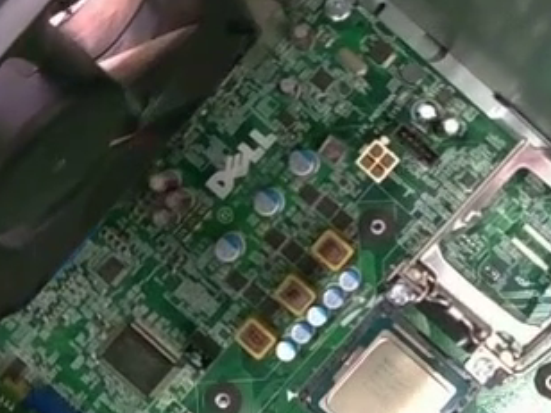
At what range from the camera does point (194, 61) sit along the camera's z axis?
16.5 cm

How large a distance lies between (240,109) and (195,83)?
0.06 metres

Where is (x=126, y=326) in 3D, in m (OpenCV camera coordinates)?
(-0.047, 0.038, 0.233)

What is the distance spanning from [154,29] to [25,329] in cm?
12.9

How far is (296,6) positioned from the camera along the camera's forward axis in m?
0.22

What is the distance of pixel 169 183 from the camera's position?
0.22 m

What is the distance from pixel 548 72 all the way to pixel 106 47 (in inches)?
4.06

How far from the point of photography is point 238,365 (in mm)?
232

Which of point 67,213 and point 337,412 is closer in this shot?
point 67,213

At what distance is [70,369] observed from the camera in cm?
23.8

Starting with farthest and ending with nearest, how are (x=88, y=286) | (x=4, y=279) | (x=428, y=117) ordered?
(x=88, y=286)
(x=428, y=117)
(x=4, y=279)

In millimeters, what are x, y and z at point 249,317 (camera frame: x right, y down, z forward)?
(-8, 35, 226)

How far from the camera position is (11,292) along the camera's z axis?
171 mm

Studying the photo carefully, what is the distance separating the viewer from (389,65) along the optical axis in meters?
0.22

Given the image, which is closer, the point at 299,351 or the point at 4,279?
the point at 4,279

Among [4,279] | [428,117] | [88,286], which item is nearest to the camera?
[4,279]

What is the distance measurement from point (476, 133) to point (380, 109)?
0.104 feet

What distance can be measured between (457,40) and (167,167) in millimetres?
99

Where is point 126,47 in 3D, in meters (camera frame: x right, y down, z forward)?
(-0.031, -0.033, 0.151)

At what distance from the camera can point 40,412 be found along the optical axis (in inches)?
8.93

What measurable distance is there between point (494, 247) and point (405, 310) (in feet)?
0.11

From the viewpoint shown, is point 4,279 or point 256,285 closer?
point 4,279

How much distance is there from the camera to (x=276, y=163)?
227 millimetres
